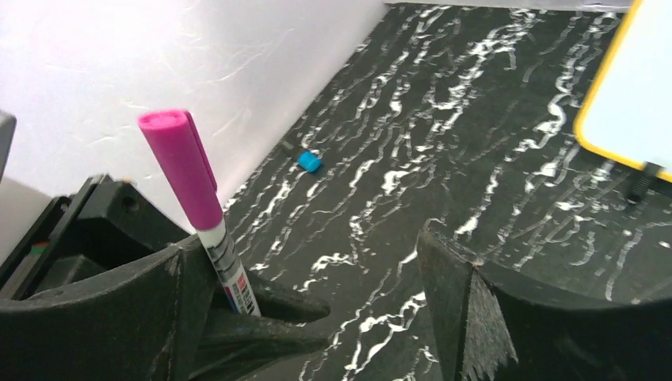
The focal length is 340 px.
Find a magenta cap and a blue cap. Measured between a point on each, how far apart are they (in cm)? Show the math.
Magenta cap: at (166, 126), depth ≈ 8.3 cm
Blue cap: at (309, 160), depth ≈ 55.5 cm
Difference in the image plane ≈ 3.7 cm
Depth difference = 55.5 − 8.3 = 47.2 cm
Distance = √(difference in the image plane² + depth difference²) = √(3.7² + 47.2²) = 47.3 cm
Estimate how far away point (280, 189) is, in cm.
57.5
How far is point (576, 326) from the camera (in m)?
0.053
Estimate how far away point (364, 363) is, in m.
0.374
